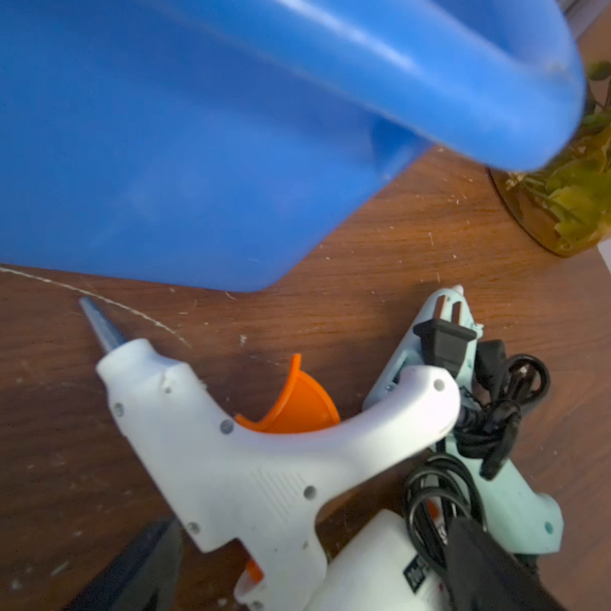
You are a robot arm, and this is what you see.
Q: If I want to set a napkin beside the white glue gun seen at 247,484 on the side away from the metal nozzle seen at 105,334, which side of the white glue gun seen at 247,484 is that in the image, right or left?
A: right
Q: With 12 o'clock as straight ahead, which is closer to the direction of the metal nozzle seen at 105,334 for a viewer in front of the camera looking back at it: 3 o'clock or 9 o'clock?
A: 3 o'clock
